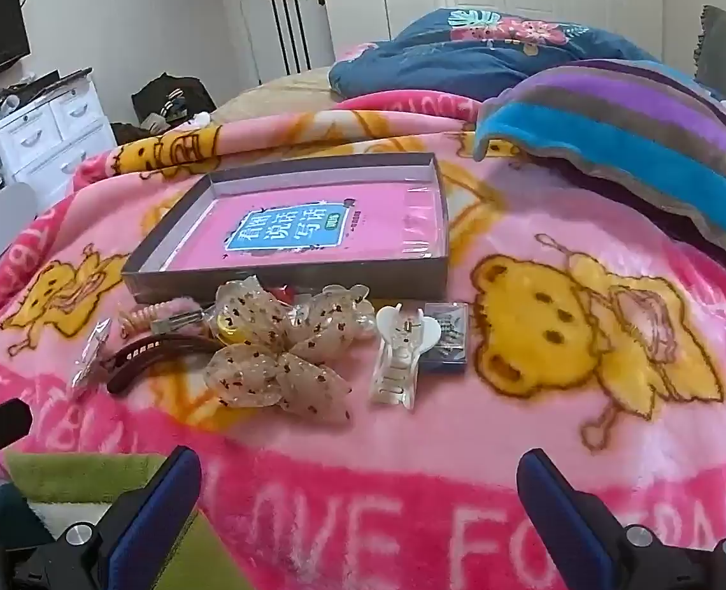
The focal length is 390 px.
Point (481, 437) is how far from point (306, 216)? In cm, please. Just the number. 30
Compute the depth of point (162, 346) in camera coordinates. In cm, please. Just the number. 27
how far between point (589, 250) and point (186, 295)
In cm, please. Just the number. 38
